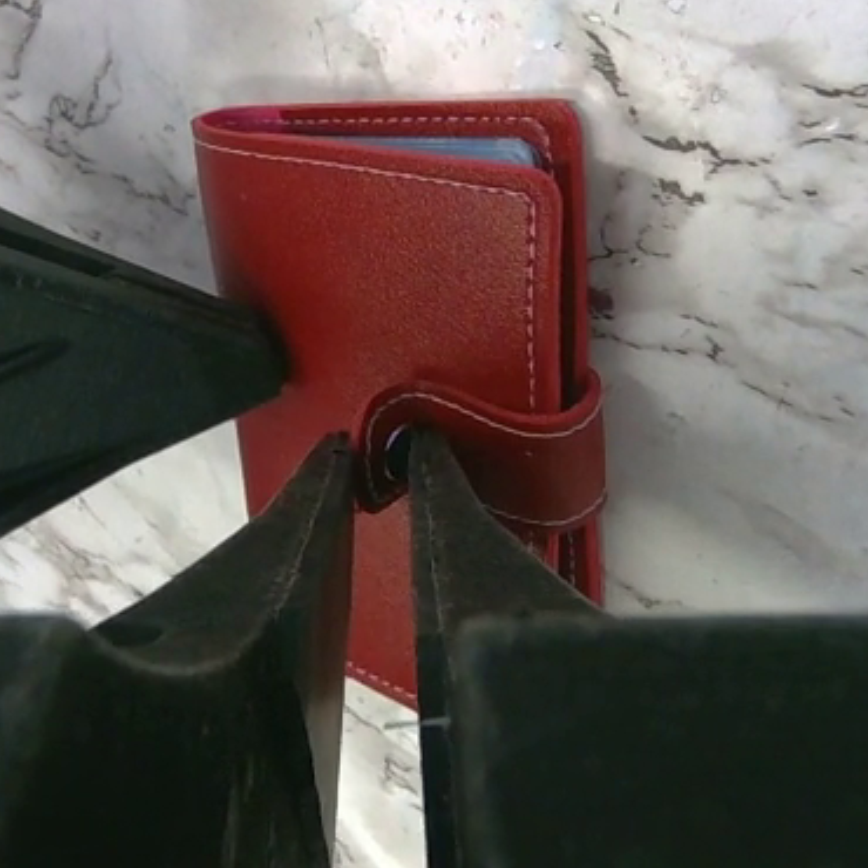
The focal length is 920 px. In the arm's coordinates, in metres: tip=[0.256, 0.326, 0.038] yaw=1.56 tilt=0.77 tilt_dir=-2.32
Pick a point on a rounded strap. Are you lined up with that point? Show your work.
Rounded strap: at (512, 446)
Where the gripper would land if lowered straight down: (395, 451)
Error right in the picture ≈ 0.022 m
Error up in the picture ≈ 0.007 m
Picture right, in the arm's axes = (cos(yaw), sin(yaw)) = (cos(1.56), sin(1.56)) = (0.011, 1.000)
Picture up, in the arm's axes = (-sin(yaw), cos(yaw)) = (-1.000, 0.011)
Move = error right · picture right + error up · picture up = 0.022 · (0.011, 1.000) + 0.007 · (-1.000, 0.011) = (-0.007, 0.022) m
Goal = tip + move = (0.256, 0.326) + (-0.007, 0.022) = (0.249, 0.348) m
Distance to move = √((-0.007)² + 0.022²) = 0.023 m
Lined up (within 0.02 m)? 0.023 ≥ 0.02, so no
